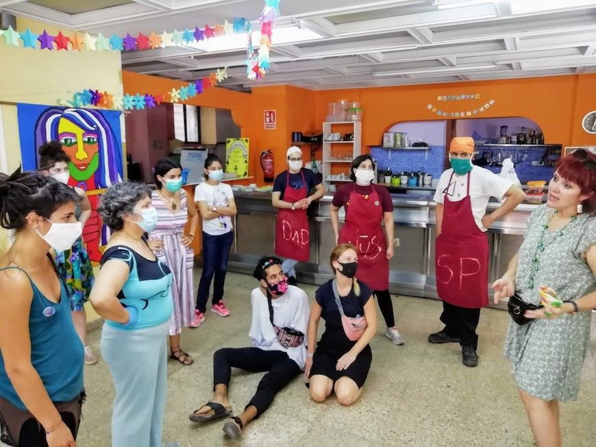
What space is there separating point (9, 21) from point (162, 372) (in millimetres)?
2759

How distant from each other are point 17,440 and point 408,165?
735cm

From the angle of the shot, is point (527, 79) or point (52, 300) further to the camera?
point (527, 79)

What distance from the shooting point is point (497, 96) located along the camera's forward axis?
670 centimetres

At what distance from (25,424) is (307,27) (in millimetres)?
3205

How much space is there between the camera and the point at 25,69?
3.16 m

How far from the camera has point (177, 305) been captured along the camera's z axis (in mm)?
3082

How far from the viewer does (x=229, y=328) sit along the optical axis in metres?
3.79

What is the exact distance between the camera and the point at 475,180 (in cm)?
303

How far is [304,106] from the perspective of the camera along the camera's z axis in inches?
304

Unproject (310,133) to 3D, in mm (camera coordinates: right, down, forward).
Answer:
(223, -1576, 7797)

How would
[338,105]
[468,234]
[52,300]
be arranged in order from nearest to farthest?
1. [52,300]
2. [468,234]
3. [338,105]

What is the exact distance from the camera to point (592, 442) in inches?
90.8

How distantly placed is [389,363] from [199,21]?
2948 mm

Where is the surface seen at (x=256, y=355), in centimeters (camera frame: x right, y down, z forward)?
(-27, 86, 289)

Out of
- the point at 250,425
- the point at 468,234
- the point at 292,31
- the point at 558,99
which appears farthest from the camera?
the point at 558,99

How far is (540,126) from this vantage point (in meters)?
6.56

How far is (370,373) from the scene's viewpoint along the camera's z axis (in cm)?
303

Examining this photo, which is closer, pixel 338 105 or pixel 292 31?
pixel 292 31

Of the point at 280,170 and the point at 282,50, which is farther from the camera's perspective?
the point at 280,170

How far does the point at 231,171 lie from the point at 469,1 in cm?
461

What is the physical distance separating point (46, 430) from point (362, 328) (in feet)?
6.13

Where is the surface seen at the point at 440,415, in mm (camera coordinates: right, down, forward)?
(816, 1100, 2537)
